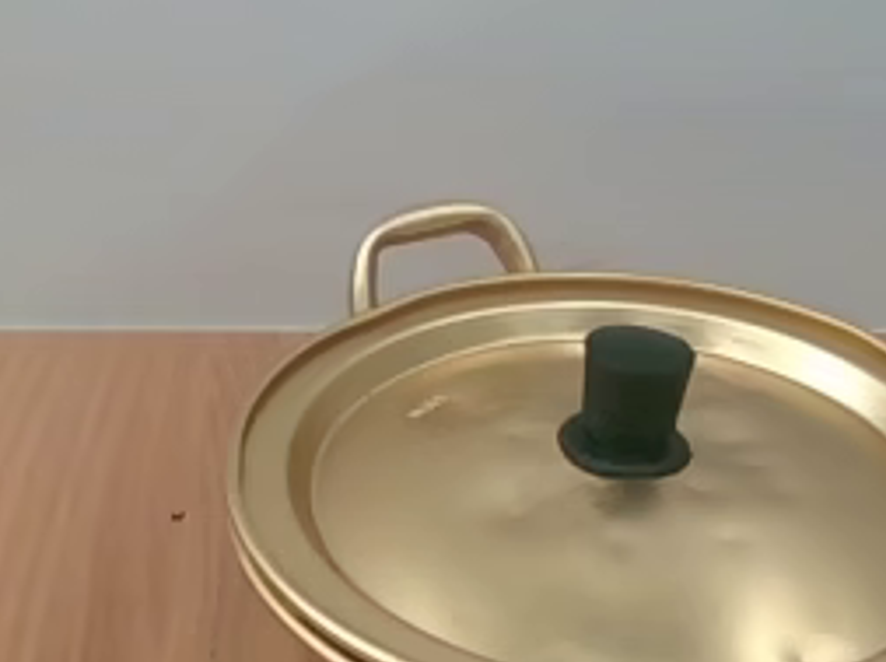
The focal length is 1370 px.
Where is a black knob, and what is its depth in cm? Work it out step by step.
Pixel: (625, 436)
Edge pixels: (622, 478), (628, 327)
Size in the image = √((628 - 622)² + (478 - 327)²) = 151 px
Real size ≈ 3.1 cm
Depth = focal length · real size / size in the image = 1370 · 3.1 / 151 = 28.1 cm
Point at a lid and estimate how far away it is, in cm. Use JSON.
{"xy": [593, 506], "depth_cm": 27.0}
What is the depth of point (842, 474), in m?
0.289
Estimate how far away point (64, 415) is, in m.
0.442
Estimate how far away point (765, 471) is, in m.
0.285
